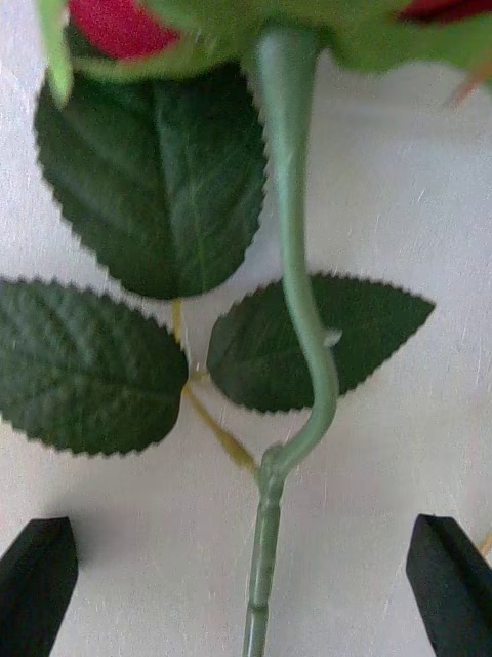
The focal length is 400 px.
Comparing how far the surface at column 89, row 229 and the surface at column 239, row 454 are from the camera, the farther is the surface at column 239, row 454.
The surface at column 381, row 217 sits 3.9 in from the camera.
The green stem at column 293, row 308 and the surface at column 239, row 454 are 1.6 in apart.
